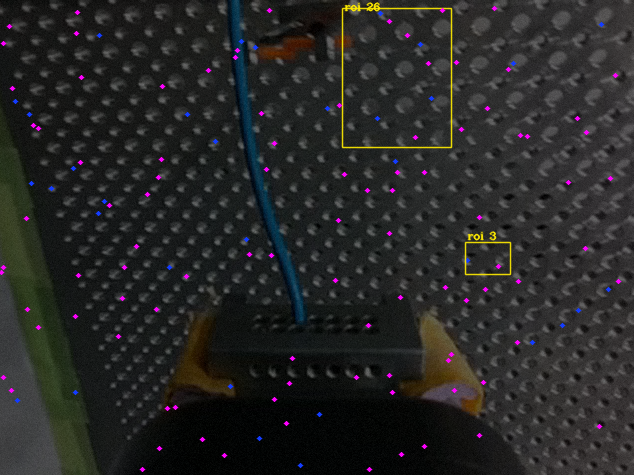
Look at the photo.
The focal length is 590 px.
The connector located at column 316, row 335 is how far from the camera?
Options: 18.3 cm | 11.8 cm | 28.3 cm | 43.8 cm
11.8 cm
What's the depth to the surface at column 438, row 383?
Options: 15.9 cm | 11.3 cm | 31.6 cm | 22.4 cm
11.3 cm
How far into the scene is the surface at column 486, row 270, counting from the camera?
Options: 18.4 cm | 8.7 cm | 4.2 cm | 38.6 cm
38.6 cm
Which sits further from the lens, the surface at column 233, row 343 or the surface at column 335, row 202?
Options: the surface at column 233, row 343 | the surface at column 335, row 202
the surface at column 335, row 202
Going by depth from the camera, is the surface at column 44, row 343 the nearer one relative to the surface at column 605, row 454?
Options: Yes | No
No
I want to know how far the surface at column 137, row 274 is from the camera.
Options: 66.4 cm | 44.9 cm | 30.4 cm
44.9 cm
